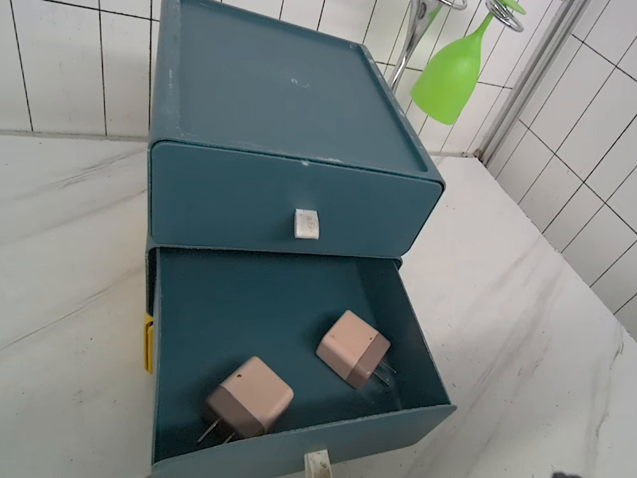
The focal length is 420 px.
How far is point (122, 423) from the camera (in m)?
0.324
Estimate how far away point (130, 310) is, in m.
0.388
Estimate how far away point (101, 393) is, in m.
0.332
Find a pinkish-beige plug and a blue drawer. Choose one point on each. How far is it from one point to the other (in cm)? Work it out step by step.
Pinkish-beige plug: at (354, 347), depth ≈ 33.9 cm
Blue drawer: at (283, 128), depth ≈ 27.0 cm
Gap across the image ≈ 15.3 cm
Depth gap = 33.9 − 27.0 = 6.9 cm
Total distance = √(gap across the image² + depth gap²) = √(15.3² + 6.9²) = 16.8 cm
